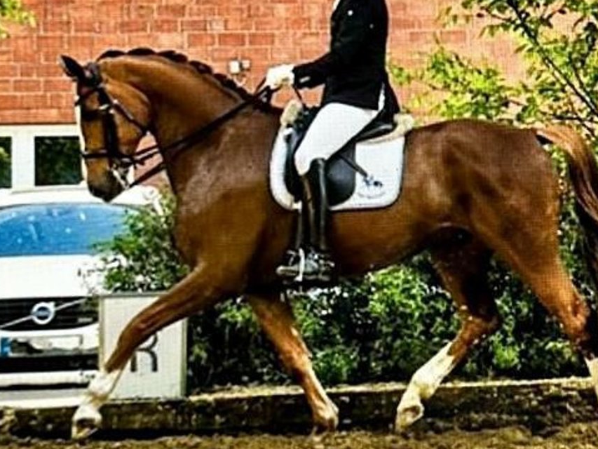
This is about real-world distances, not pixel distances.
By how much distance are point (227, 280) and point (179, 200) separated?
0.47 m

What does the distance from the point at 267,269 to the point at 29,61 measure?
6157mm

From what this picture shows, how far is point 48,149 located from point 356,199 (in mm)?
6767

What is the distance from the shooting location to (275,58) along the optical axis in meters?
17.3

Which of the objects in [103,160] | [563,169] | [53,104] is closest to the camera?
[103,160]

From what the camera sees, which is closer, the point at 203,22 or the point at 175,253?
the point at 175,253

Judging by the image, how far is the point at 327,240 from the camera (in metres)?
10.4

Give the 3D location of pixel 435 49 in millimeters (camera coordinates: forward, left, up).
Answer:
(14393, -694, 888)

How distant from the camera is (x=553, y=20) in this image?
13343mm

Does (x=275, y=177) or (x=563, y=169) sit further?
(x=563, y=169)

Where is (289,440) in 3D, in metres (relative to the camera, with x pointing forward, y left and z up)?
(11.22, 0.04, -0.85)

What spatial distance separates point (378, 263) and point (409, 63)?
19.7ft

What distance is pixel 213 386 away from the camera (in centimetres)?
1263

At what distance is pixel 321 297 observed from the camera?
13075mm

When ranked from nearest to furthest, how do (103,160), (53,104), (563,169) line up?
(103,160), (563,169), (53,104)

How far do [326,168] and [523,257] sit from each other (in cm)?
86

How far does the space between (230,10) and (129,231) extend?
14.0 feet

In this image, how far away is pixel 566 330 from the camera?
35.0 ft

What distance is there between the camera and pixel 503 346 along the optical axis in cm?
1299

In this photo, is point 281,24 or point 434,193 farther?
point 281,24

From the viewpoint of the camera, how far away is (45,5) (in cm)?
1699

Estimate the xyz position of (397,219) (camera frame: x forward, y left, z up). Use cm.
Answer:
(1054, -37, 2)

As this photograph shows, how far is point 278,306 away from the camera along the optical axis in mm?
11107
